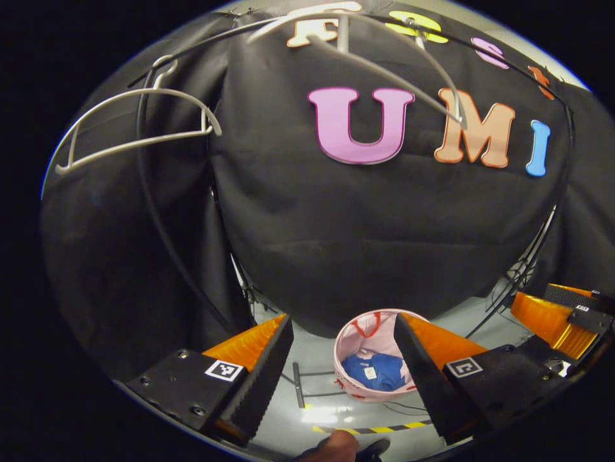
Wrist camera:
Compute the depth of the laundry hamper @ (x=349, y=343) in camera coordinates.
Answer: ~65.3 centimeters
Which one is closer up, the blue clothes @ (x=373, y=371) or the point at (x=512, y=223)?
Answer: The point at (x=512, y=223)
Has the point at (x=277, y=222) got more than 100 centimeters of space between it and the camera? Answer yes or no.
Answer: No
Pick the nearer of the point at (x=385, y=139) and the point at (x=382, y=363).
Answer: The point at (x=385, y=139)
